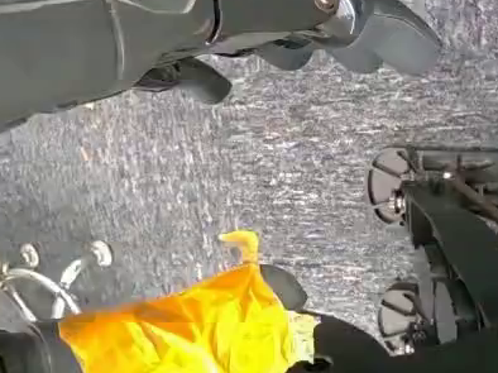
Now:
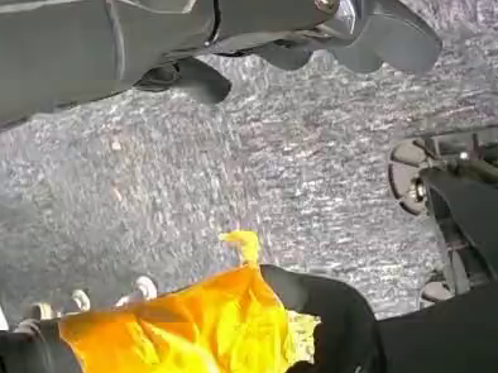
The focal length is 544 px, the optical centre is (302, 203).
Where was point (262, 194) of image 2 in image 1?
[236, 177]
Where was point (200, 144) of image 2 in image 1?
[178, 117]
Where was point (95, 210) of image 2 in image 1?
[57, 166]
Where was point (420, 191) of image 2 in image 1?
[399, 203]
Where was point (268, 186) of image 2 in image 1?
[243, 171]
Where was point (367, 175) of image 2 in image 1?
[345, 176]
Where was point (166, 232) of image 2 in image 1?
[129, 199]
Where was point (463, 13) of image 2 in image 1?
[467, 33]
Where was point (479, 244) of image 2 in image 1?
[465, 279]
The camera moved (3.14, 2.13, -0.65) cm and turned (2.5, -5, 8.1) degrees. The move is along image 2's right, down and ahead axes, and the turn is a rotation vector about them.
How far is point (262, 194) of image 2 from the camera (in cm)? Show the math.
Match in image 1: (236, 177)
Lens distortion: small
Corrected for the turn = (236, 177) rotated by (-2.5, 5, -8.1) degrees = (282, 207)
Shift in x = 282 - 262 = 20 px
Pixels from centre = 282 - 302 = -20 px
Depth = (focal length × move right - pixels from centre × move ahead) / shift = (544 × 3.14 - (-20) × (-0.65)) / 20 = (1708.16 - 13) / 20 = 1695.16 / 20 = 84.8 cm
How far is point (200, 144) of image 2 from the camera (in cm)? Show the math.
Match in image 1: (178, 117)
Lens distortion: small
Corrected for the turn = (178, 117) rotated by (-2.5, 5, -8.1) degrees = (219, 157)
Shift in x = 219 - 200 = 19 px
Pixels from centre = 219 - 302 = -83 px
Depth = (focal length × move right - pixels from centre × move ahead) / shift = (544 × 3.14 - (-83) × (-0.65)) / 19 = (1708.16 - 53.95) / 19 = 1654.21 / 19 = 87.1 cm
